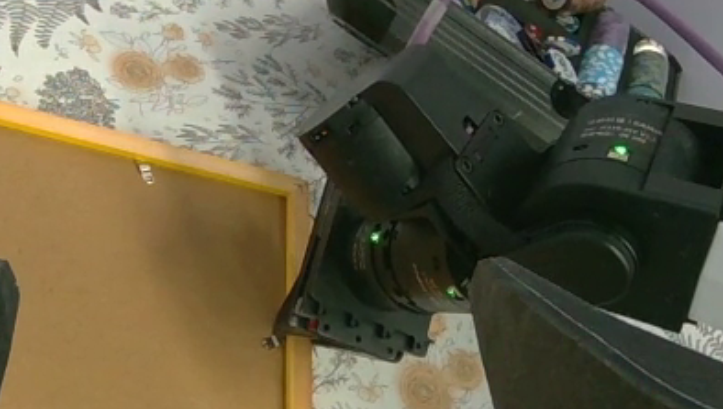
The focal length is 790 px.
depth from camera for the board seen at <46, 343>
0.438m
How far is the surface at <439, 70> from where the picture was taken?
0.328m
Can you see whether the surface at <178, 345> or the surface at <632, 54> is farther from the camera?
The surface at <632, 54>
how far apart the board seen at <46, 343> and the surface at <178, 345>
0.080m
Which of the two, the surface at <490, 237> or the surface at <211, 138>, is further from the camera?
The surface at <211, 138>
